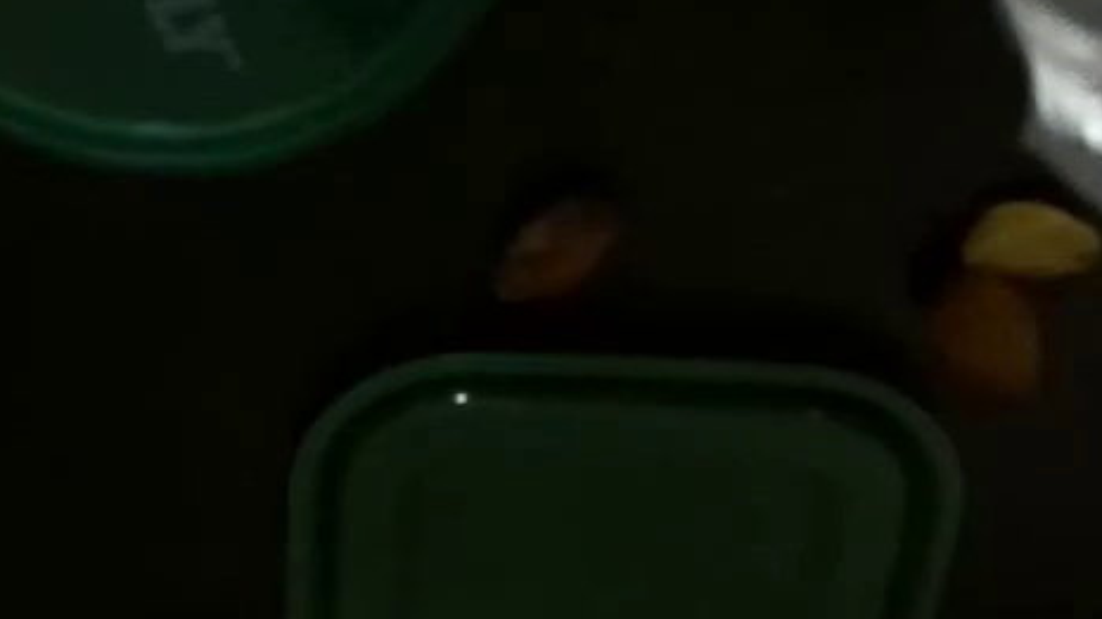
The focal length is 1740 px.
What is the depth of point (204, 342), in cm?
22.9
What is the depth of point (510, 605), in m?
0.253
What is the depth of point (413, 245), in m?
0.218
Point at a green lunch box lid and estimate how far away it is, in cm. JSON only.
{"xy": [622, 549], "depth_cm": 24.5}
